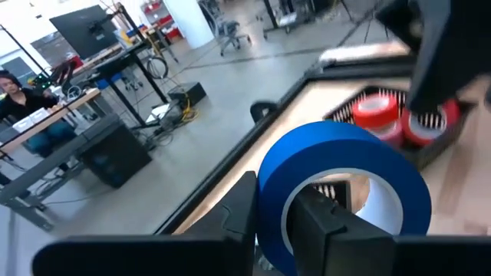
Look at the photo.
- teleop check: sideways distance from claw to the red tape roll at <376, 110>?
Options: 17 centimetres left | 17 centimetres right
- 17 centimetres right
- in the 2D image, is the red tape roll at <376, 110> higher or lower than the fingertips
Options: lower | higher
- higher
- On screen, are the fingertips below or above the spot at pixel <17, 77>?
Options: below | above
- below
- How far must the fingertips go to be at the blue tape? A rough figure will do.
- 4 centimetres
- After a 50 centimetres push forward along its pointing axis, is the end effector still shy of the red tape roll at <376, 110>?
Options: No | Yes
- No
